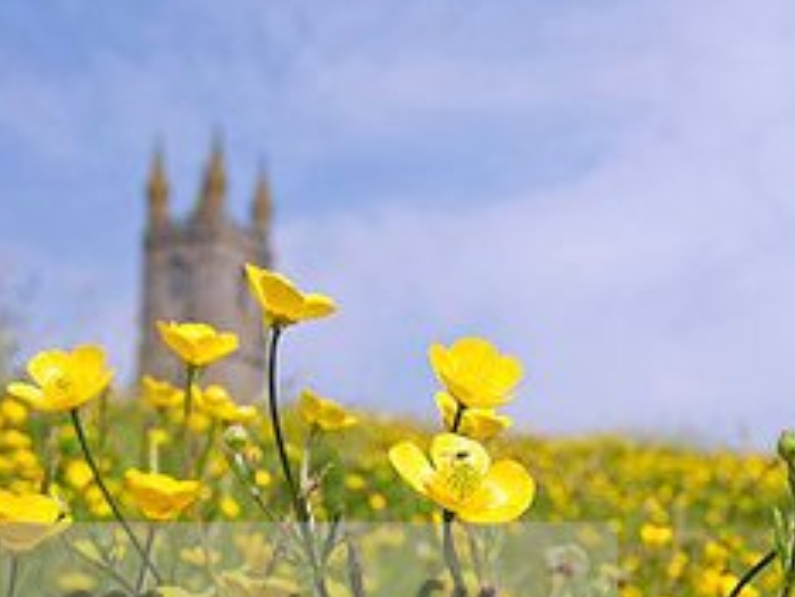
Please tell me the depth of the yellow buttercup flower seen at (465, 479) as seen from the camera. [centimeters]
40.1 centimeters
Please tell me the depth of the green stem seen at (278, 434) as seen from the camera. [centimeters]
37.8 centimeters
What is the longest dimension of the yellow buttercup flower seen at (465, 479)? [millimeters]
26 millimeters
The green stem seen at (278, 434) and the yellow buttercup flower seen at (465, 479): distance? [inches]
1.5 inches
